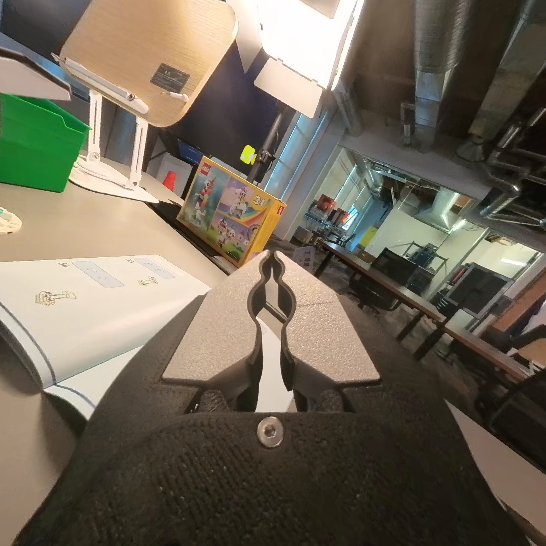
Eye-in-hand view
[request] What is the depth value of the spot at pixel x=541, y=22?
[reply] 5.5 ft
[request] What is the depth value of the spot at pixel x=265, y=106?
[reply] 6.1 ft
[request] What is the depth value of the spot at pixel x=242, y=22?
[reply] 1.5 ft
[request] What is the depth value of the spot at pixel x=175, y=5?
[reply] 1.4 ft
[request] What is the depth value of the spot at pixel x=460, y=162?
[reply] 12.9 ft
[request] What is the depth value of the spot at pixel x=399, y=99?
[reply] 12.4 ft
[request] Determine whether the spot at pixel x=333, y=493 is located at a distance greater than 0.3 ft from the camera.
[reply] no
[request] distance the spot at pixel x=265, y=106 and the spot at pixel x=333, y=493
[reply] 7.5 ft
